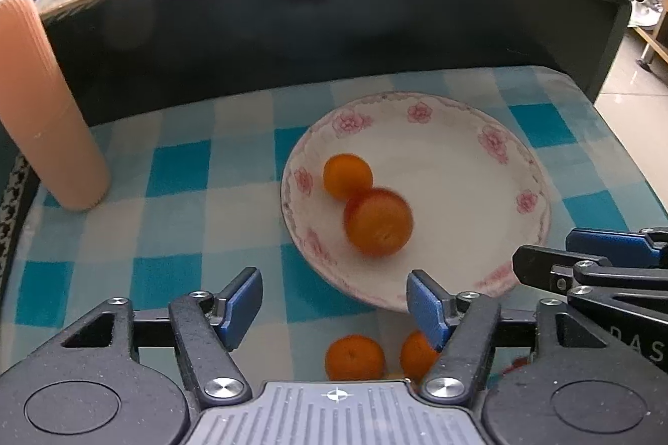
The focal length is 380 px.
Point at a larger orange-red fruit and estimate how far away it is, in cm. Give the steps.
Pixel: (378, 219)
Edges: (346, 234), (410, 210)
Size in pixels = √((410 - 346)² + (234 - 210)²) = 68 px
Physical size ≈ 4.1 cm
Distance = focal length · physical size / size in pixels = 380 · 4.1 / 68 = 22.9 cm
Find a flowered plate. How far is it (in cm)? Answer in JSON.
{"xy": [473, 185], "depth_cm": 27.1}
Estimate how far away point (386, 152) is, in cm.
29.1
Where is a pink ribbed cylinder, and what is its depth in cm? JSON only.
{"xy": [77, 174], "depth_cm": 24.5}
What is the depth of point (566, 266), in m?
0.135
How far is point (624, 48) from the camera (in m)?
1.041
